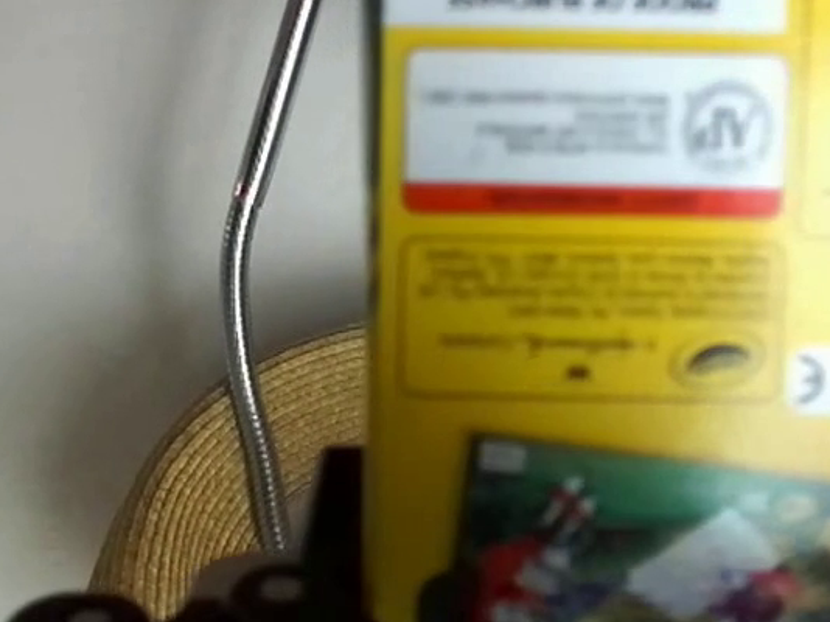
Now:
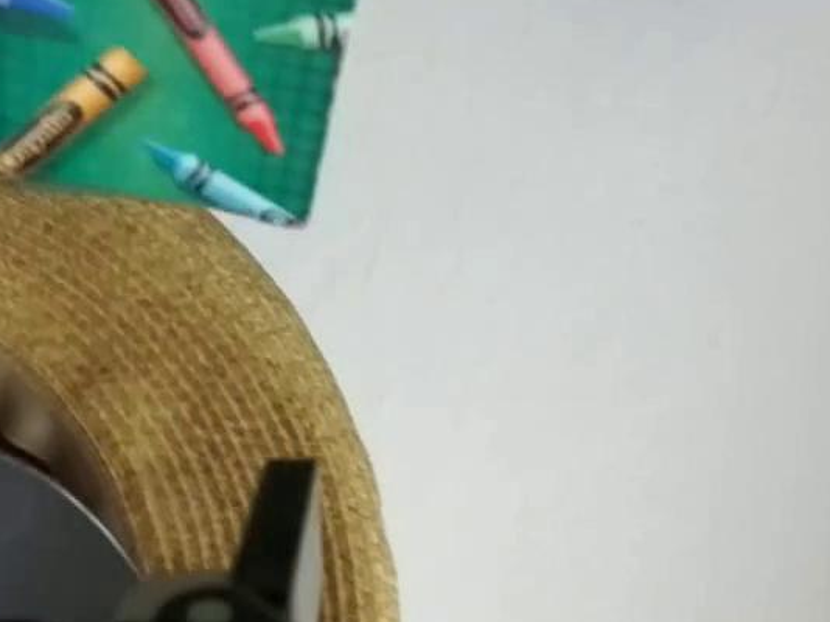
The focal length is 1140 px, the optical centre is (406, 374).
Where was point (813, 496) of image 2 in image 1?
out of view
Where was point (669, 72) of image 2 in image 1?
out of view
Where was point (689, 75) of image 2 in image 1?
out of view
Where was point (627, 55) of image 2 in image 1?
out of view
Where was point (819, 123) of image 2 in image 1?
out of view
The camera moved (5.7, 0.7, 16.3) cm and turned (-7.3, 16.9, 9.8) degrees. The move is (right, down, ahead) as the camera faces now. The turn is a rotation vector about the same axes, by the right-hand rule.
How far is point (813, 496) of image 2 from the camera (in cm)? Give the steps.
Same point in image 1: out of view, so can't triangulate
Estimated depth ≈ 52.1 cm
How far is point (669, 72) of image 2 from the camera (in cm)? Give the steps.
Same point in image 1: out of view, so can't triangulate
Estimated depth ≈ 46.2 cm
